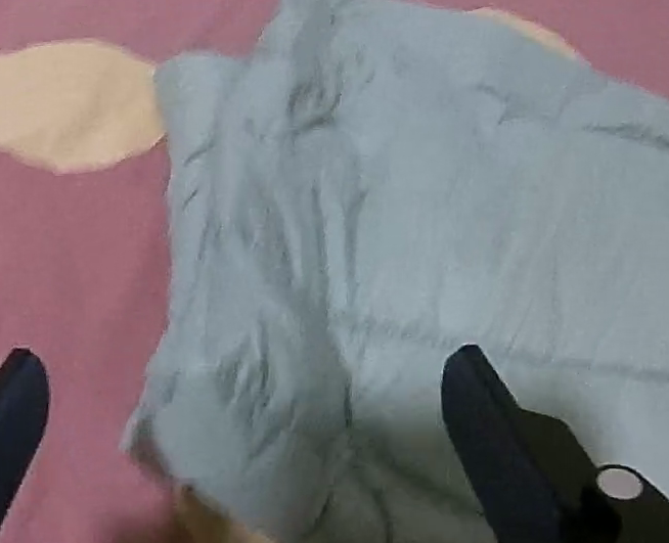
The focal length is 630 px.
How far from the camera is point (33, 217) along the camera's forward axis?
0.766ft

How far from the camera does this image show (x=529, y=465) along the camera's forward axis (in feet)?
0.275

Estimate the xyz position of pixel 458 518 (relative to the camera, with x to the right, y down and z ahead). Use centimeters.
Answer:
(3.9, 7.5, 17.8)

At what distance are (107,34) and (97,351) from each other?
18.7 cm

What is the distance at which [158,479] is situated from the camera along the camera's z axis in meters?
0.195

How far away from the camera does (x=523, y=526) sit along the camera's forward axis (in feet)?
0.270

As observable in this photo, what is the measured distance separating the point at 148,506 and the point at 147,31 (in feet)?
0.816

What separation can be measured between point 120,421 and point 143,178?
0.110 m

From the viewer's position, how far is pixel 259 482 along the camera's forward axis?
6.56 inches

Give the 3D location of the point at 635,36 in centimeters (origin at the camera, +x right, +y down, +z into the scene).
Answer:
(26.2, -18.9, 46.4)

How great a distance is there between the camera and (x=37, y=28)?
0.294 m

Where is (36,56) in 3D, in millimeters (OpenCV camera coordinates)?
(-151, -109, 282)

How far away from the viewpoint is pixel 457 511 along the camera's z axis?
7.05 inches

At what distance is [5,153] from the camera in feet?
0.806

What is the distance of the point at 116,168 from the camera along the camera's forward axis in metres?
0.258
